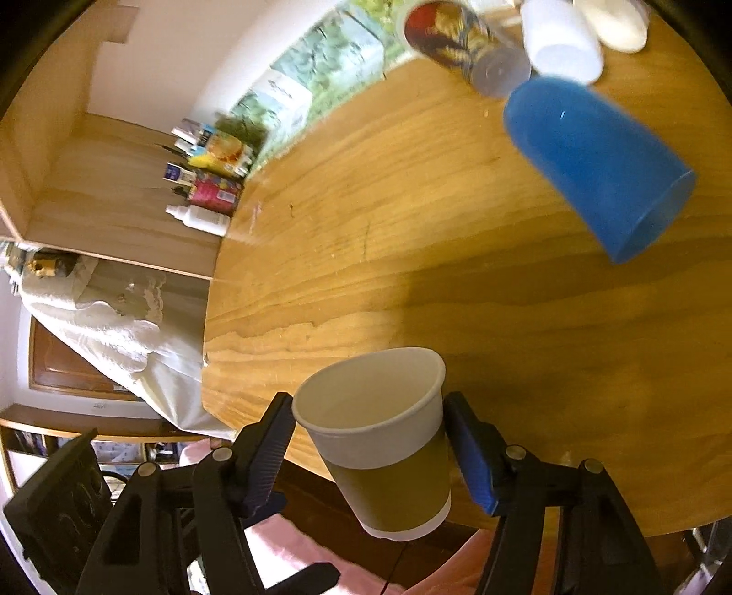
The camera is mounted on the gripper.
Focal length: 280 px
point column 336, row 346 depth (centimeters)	23.2
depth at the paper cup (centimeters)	8.4
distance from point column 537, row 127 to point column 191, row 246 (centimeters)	55.3
